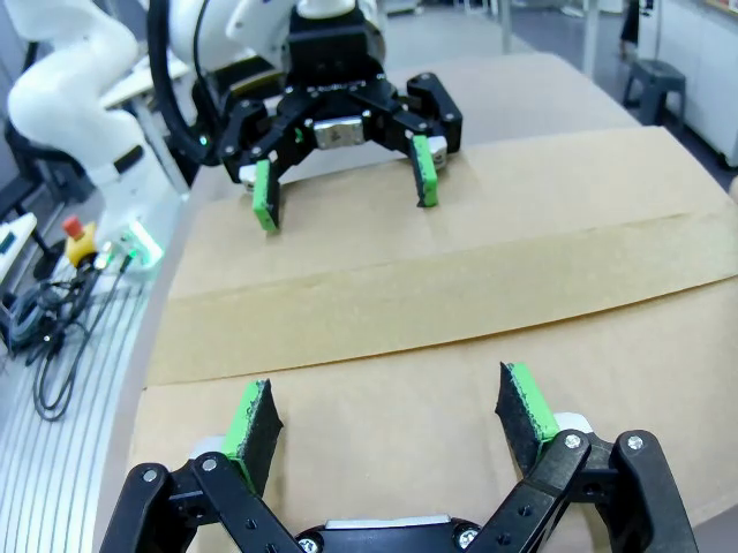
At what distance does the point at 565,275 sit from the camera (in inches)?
6.87

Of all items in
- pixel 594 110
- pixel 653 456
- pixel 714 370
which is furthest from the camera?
pixel 594 110

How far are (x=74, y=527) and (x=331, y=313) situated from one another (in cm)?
41.4

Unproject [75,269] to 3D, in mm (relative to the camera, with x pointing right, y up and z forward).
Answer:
(-507, 25, 581)

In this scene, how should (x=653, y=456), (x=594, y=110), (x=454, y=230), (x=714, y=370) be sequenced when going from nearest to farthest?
1. (x=653, y=456)
2. (x=714, y=370)
3. (x=454, y=230)
4. (x=594, y=110)

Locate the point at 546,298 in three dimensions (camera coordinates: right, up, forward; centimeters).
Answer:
(7.3, -0.7, 16.8)

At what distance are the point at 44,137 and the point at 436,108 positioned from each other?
45.3cm

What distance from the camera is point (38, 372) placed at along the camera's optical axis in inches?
18.69

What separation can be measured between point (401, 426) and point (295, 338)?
0.067m

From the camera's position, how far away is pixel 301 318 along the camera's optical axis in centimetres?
19.3

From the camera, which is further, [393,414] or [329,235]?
[329,235]

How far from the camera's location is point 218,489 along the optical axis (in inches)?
3.18

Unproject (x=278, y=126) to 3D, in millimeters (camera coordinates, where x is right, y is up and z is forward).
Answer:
(-63, 103, 255)

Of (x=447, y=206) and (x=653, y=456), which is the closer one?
(x=653, y=456)

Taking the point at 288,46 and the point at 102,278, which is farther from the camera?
the point at 102,278

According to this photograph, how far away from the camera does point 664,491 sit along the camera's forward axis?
0.066 metres

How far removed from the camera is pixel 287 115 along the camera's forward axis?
25.7cm

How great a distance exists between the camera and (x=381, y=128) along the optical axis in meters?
0.261

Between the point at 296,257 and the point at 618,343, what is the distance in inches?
6.46

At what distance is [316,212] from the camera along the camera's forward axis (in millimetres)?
263

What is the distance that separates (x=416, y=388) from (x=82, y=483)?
0.446 metres

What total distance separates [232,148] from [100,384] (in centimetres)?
38.5

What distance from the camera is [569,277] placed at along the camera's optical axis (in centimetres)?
17.4
